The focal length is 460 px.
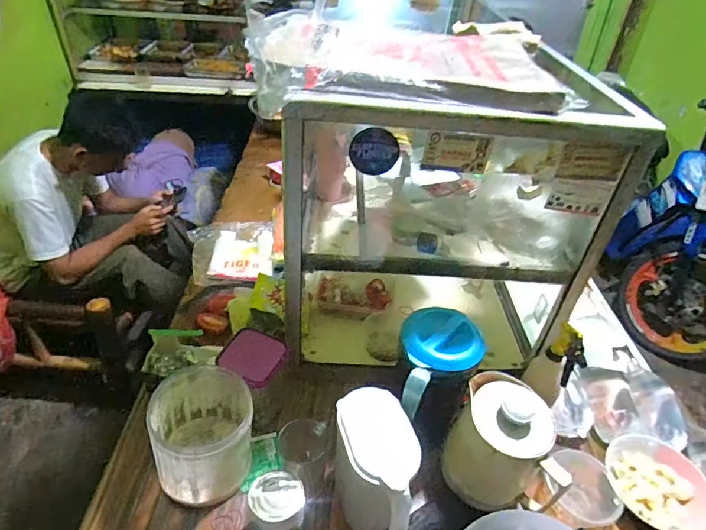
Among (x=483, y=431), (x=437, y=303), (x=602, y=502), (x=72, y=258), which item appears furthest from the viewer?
(x=72, y=258)

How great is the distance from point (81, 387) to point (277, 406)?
51.02 inches

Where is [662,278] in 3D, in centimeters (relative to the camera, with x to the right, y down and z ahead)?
(134.4, 6.1, 199.8)

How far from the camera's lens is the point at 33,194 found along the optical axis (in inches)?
52.34

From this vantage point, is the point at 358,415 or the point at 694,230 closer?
the point at 358,415

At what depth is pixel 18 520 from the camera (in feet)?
4.483

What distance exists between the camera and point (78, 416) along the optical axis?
65.91 inches

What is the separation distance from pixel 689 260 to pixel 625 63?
1.152 meters

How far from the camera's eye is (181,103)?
197.4 cm

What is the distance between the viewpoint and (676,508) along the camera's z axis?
2.398 ft

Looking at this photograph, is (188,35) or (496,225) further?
(188,35)

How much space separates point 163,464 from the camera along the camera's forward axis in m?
0.659

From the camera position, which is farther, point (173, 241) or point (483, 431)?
point (173, 241)

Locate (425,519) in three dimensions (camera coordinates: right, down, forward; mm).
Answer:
(107, 374, 677)

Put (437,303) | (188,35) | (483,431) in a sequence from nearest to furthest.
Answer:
(483,431)
(437,303)
(188,35)

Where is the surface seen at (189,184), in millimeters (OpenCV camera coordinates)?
(-746, -367, 2101)

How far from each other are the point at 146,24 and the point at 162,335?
186.6 centimetres

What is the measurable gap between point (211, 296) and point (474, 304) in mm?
588

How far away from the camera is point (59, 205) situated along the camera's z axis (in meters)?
1.397

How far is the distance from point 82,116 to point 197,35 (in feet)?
2.428

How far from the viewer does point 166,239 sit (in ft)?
5.642

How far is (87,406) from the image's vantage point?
1.722 meters

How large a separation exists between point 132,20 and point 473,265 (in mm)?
2079
